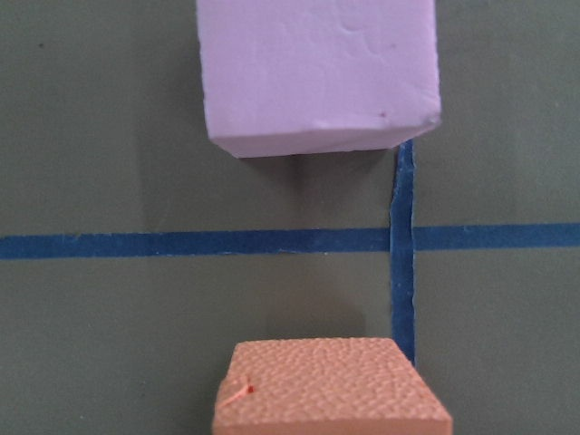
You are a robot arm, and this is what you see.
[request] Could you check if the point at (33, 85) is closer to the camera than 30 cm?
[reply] Yes
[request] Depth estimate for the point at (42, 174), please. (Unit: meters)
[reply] 0.169 m
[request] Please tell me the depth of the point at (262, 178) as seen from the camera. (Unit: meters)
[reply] 0.170 m
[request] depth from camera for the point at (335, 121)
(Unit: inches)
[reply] 4.4 in
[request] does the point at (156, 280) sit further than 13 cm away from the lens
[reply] Yes
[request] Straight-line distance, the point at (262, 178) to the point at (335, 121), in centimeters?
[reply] 6.4 cm
